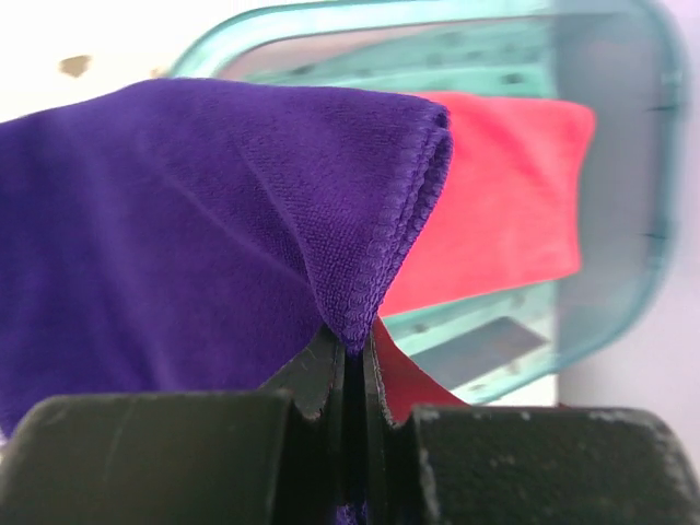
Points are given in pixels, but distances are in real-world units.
(1) Compute the norm of the vector from pixel (517,267) to pixel (356,207). Reply in plain English.
Solution: approx 28.8 centimetres
(2) Compute the norm of the vector from pixel (174,73) to pixel (189,161). Reply in plain English.
Solution: approx 12.9 centimetres
(3) Compute the norm of the vector from pixel (198,422) to pixel (475,325). Reply in plain English.
Solution: approx 38.0 centimetres
(4) From this vantage point, how far off is pixel (245,33)? Reply in plain English.
Solution: About 25.8 centimetres.
(5) the depth at pixel (174,73)? Reply in plain English.
Solution: 24.8 centimetres or so.
